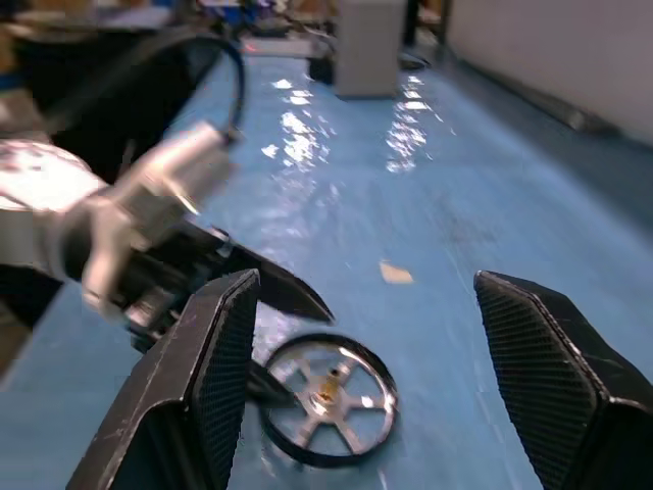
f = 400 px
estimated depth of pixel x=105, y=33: 32.6 inches
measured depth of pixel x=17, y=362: 10.4 inches
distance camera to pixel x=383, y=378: 10.7 inches
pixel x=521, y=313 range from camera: 3.2 inches
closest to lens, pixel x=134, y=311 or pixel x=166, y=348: Pixel x=166, y=348
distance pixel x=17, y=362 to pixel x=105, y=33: 31.9 inches
